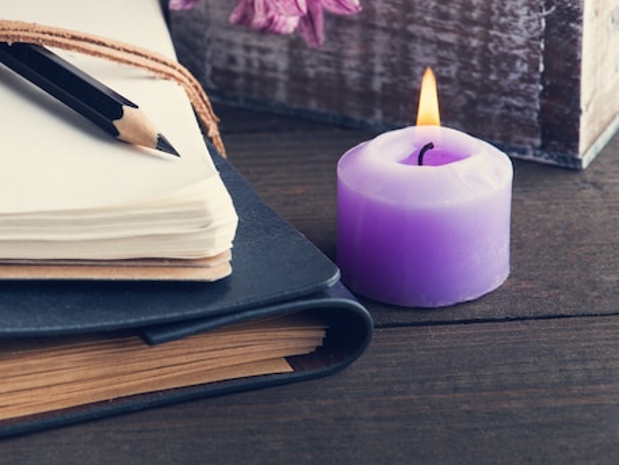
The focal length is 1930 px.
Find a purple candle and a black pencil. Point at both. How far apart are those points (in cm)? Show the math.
Purple candle: pixel (424, 214), depth ≈ 39.7 cm
Black pencil: pixel (7, 54), depth ≈ 42.3 cm
Gap across the image ≈ 9.5 cm
Depth gap = 42.3 - 39.7 = 2.6 cm
Total distance = √(gap across the image² + depth gap²) = √(9.5² + 2.6²) = 9.8 cm
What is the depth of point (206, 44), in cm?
50.7
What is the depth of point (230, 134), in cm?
48.8
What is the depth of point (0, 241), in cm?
36.9
